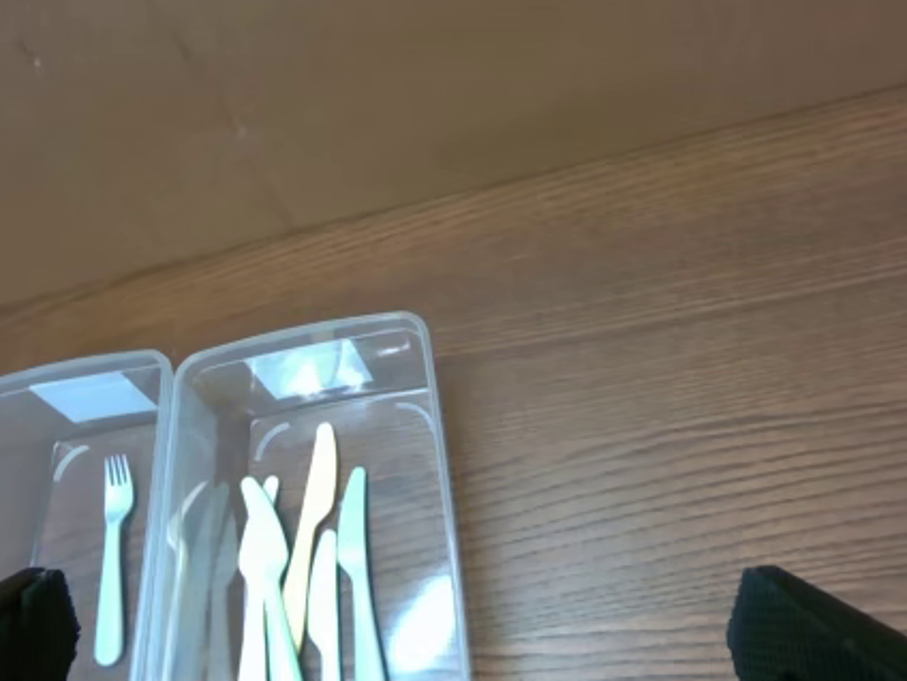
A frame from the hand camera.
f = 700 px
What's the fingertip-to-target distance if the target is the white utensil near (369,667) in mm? About 399 millimetres.
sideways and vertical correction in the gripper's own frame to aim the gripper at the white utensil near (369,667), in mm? 18 millimetres left / 309 millimetres down.
